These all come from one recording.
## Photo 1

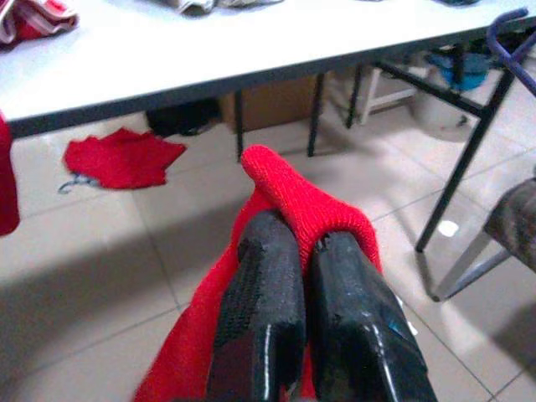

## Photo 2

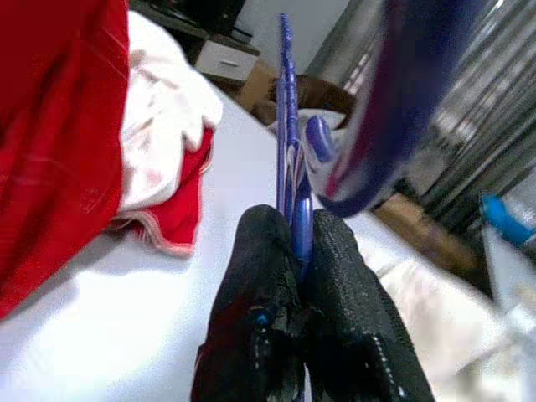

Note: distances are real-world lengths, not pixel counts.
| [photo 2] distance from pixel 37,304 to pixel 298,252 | 256 millimeters |
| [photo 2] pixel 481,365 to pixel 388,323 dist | 396 millimeters |
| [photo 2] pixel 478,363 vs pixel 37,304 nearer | pixel 37,304 |
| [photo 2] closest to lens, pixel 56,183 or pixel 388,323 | pixel 388,323 |
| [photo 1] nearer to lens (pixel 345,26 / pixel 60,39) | pixel 60,39 |
